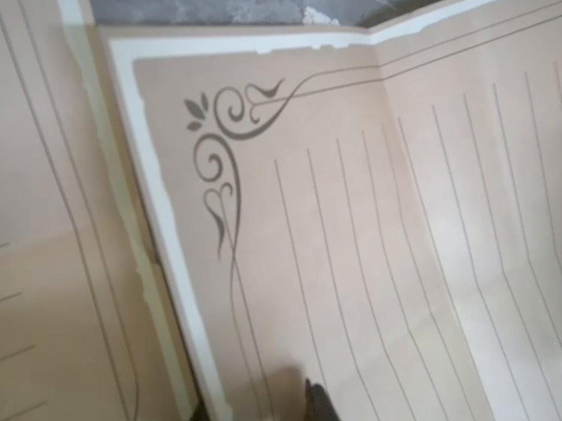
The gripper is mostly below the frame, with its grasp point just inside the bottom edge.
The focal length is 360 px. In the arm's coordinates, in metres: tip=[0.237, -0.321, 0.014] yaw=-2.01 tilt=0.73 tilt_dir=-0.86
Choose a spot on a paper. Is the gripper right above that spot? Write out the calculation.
Paper: at (387, 180)
Where the gripper would land: (257, 403)
Gap right in the picture ≈ 0.044 m
Gap up in the picture ≈ 0.059 m
Picture right, in the arm's axes = (cos(yaw), sin(yaw)) = (cos(-2.01), sin(-2.01)) = (-0.425, -0.905)
Picture up, in the arm's axes = (-sin(yaw), cos(yaw)) = (0.905, -0.425)
Move = gap right · picture right + gap up · picture up = 0.044 · (-0.425, -0.905) + 0.059 · (0.905, -0.425) = (0.035, -0.065) m
Target = tip + move = (0.237, -0.321) + (0.035, -0.065) = (0.272, -0.386) m
Distance to move = √(0.035² + (-0.065)²) = 0.074 m
Lined up (within 0.02 m)? 0.074 ≥ 0.02, so no
